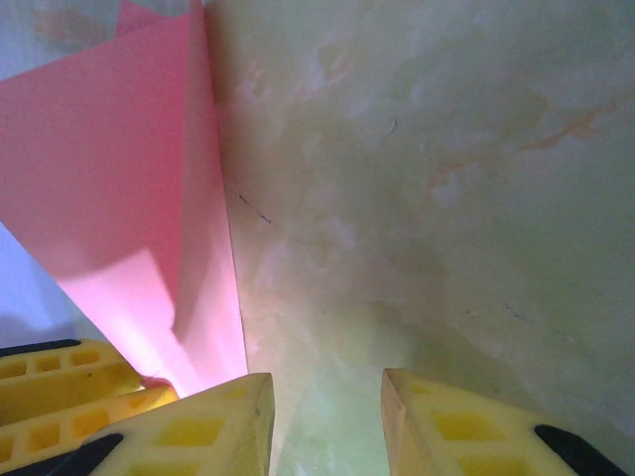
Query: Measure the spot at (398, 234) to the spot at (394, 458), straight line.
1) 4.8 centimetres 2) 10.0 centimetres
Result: 1
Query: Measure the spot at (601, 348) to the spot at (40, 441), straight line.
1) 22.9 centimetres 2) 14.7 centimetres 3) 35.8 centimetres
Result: 2
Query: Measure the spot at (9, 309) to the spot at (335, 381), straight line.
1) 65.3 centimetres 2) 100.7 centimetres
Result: 1
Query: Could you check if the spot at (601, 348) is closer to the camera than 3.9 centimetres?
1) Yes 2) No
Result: 2
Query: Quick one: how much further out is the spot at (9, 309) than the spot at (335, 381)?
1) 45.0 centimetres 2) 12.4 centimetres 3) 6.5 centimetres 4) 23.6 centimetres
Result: 1
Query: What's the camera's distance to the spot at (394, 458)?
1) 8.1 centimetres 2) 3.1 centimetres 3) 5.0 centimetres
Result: 1
